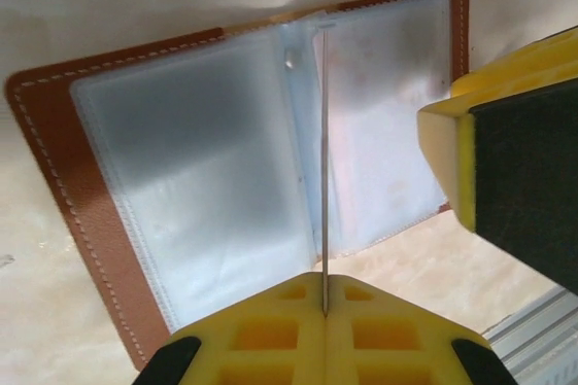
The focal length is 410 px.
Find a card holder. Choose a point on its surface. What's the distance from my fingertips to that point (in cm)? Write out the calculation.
Where the fingertips would meet: at (326, 295), depth ≈ 9.4 cm
Card holder: at (175, 146), depth ≈ 13.4 cm
Forward = object depth − fingertip depth = 13.4 − 9.4 = 4.0 cm
Right of the fingertips ≈ -5.0 cm
Down from the fingertips ≈ -3.5 cm
Distance = √(forward² + right² + down²) = √(4.0² + (-5.0)² + (-3.5)²) = 7.3 cm
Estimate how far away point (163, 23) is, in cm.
12.3
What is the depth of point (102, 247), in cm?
13.7
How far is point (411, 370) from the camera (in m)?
0.06
